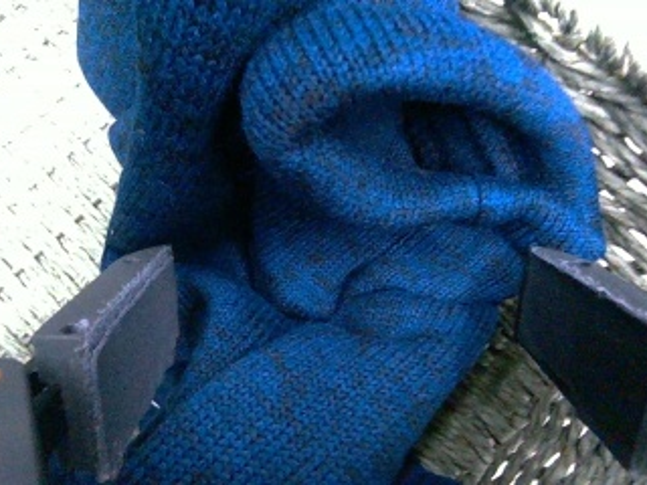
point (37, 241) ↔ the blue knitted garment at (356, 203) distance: 0.15 meters.
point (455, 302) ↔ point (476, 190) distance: 0.03 meters.
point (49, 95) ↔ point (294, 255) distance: 0.16 meters.
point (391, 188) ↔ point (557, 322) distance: 0.04 meters.
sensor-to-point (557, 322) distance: 0.08 meters.
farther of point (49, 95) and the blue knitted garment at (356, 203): Point (49, 95).
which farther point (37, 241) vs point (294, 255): Point (37, 241).
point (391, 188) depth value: 0.10 meters.
